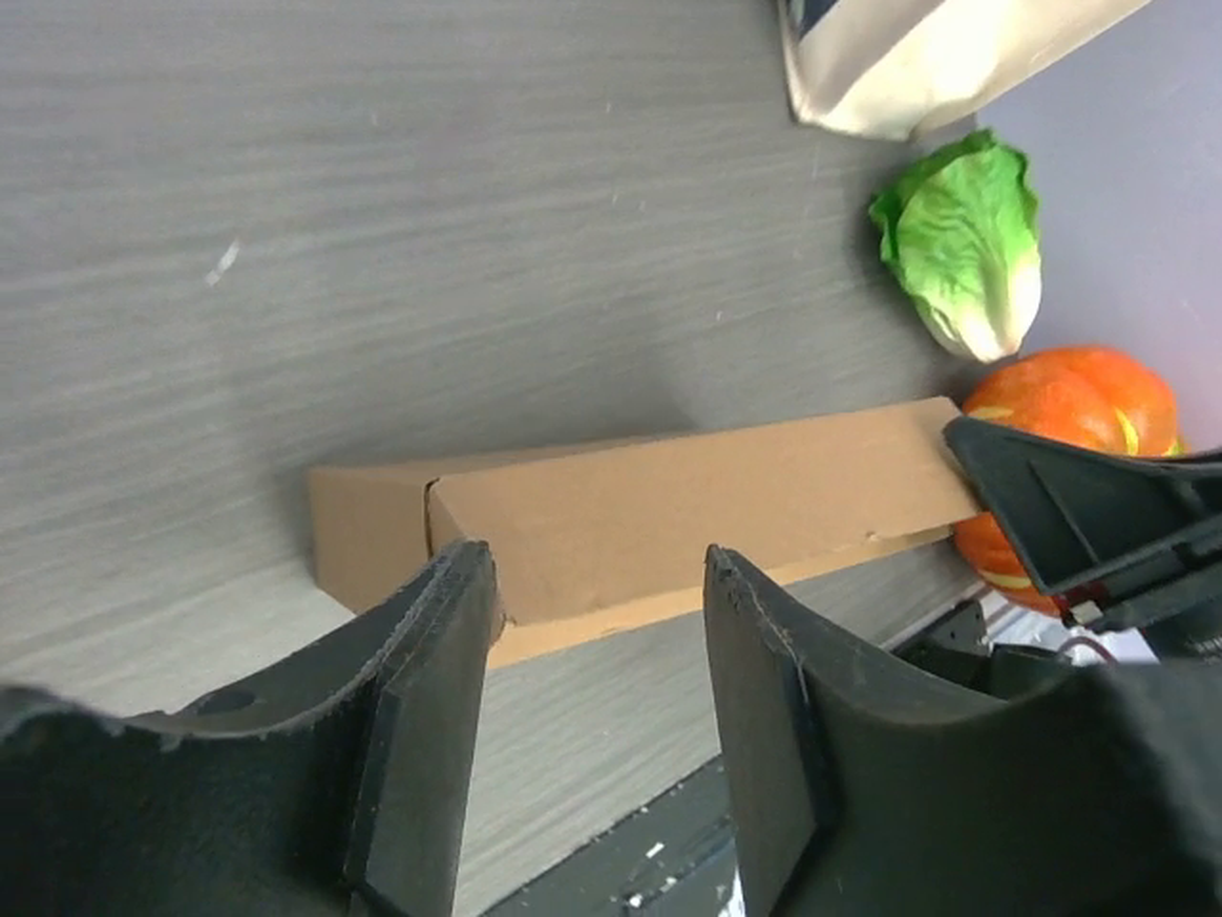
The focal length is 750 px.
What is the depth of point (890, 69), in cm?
53.2
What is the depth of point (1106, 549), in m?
0.294
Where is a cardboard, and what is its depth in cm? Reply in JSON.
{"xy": [600, 530], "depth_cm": 23.6}
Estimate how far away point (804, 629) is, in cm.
9.5
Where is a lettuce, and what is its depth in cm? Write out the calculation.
Pixel: (957, 218)
Edge pixels: (937, 150), (997, 358)
Apparent span = sqrt((997 - 937)^2 + (358 - 150)^2) = 216 px
Real span: about 17.4 cm
Distance from the camera = focal length * real span / apparent span = 750 * 17.4 / 216 = 60.4 cm
